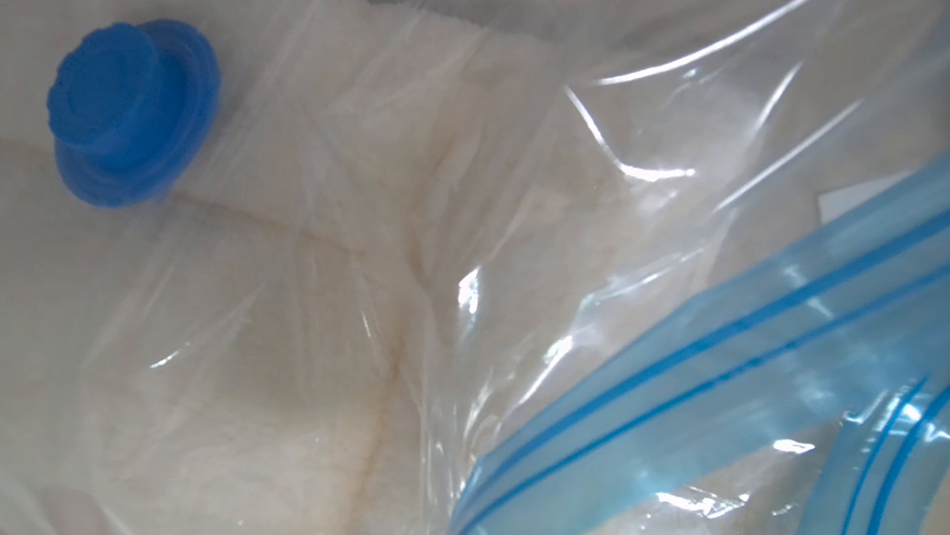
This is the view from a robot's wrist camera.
**Question:** Find the true width of the round blue valve cap. Roughly is fine. Say it as you would aloud.
**Answer:** Five centimetres

**Question:** Tell me the distance from the viewpoint to the round blue valve cap. Roughly is fine. Say it as you would aloud.
**Answer:** Fourteen centimetres

